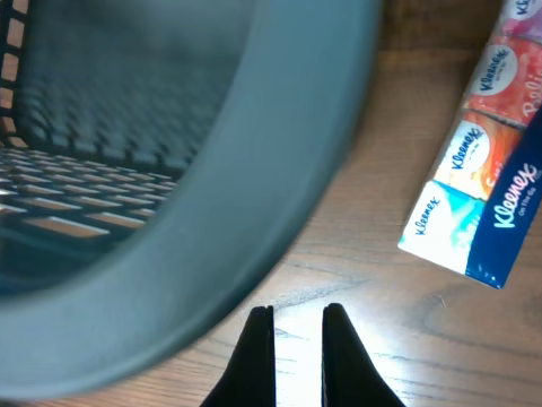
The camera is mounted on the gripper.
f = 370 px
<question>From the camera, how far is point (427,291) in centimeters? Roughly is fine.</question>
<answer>Approx. 30 cm.</answer>
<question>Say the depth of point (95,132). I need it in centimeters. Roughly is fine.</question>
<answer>Approx. 38 cm.</answer>
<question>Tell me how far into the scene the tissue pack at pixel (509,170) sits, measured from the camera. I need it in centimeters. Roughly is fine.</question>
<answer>Approx. 23 cm.</answer>
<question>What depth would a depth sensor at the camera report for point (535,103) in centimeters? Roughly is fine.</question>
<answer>Approx. 22 cm.</answer>
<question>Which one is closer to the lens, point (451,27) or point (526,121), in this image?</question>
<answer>Point (526,121).</answer>
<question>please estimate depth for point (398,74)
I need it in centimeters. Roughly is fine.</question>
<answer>Approx. 31 cm.</answer>
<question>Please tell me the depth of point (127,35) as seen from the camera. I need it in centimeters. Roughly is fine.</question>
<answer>Approx. 37 cm.</answer>
